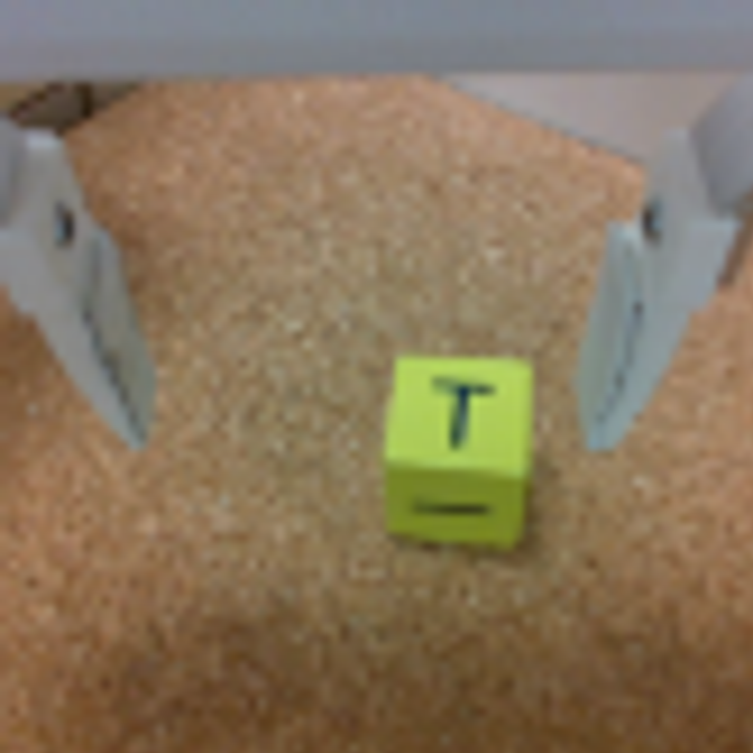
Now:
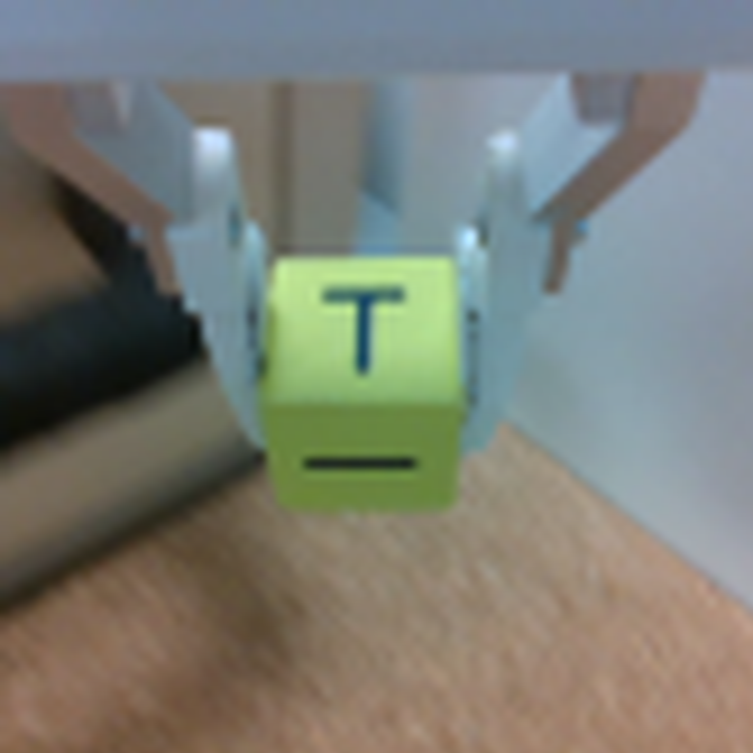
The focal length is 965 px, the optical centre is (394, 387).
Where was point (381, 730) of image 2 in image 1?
[237, 323]
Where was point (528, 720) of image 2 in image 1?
[397, 285]
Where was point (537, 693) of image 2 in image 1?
[403, 260]
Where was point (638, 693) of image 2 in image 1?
[511, 239]
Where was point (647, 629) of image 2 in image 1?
[512, 183]
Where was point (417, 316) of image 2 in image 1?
moved
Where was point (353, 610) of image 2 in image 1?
[184, 224]
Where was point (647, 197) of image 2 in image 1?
out of view
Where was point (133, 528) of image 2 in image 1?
out of view
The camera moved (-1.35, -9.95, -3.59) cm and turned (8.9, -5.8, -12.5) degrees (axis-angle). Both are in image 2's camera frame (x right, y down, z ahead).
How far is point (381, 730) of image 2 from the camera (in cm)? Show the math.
Same point in image 1: (237, 323)
Lens distortion: small
Without the rotation = (237, 323) rotated by (-8.9, 5.8, 12.5) degrees = (337, 450)
Parallax in y = 450 - 730 = -280 px
Pixels from centre = 450 - 387 = 63 px
Depth = (focal length * move down - pixels from centre * move ahead) / parallax = (965 * (-9.95) - 63 * (-3.59)) / (-280) = (-9601.75 - (-226.17)) / (-280) = -9375.58 / (-280) = 33.5 cm
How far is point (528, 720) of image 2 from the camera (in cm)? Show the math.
Same point in image 1: (397, 285)
Lens distortion: small
Without the rotation = (397, 285) rotated by (-8.9, 5.8, 12.5) degrees = (500, 448)
Parallax in y = 448 - 720 = -272 px
Pixels from centre = 448 - 387 = 61 px
Depth = (focal length * move down - pixels from centre * move ahead) / parallax = (965 * (-9.95) - 61 * (-3.59)) / (-272) = (-9601.75 - (-218.99)) / (-272) = -9382.76 / (-272) = 34.5 cm
